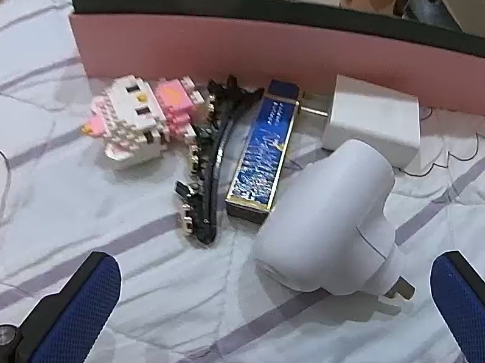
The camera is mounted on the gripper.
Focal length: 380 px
distance from camera to the blue printed bar = 18 cm
nearer the camera, the metal prongs or the black hair clip = the metal prongs
the white square charger distance from viewpoint = 19 cm
farther from viewpoint the pink box vs the white rounded plug adapter = the pink box
width across the blue printed bar = 2 cm
